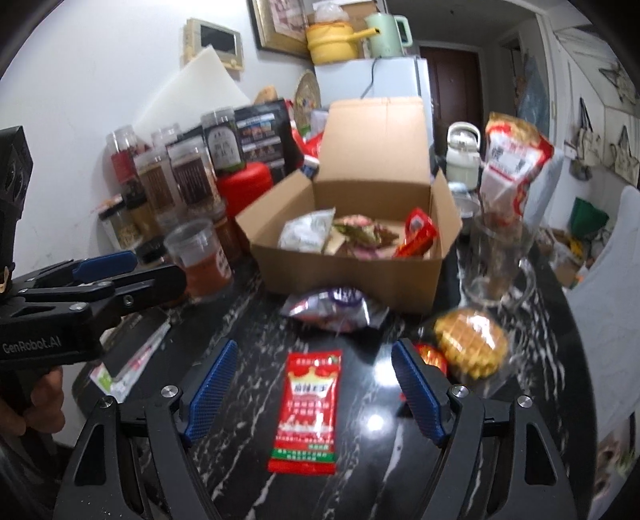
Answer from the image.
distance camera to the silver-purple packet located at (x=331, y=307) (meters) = 0.277
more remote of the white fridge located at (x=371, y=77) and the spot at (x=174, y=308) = white fridge located at (x=371, y=77)
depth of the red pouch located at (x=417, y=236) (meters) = 0.288
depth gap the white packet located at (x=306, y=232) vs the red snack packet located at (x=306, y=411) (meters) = 0.118
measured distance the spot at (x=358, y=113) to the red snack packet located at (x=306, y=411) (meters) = 0.575
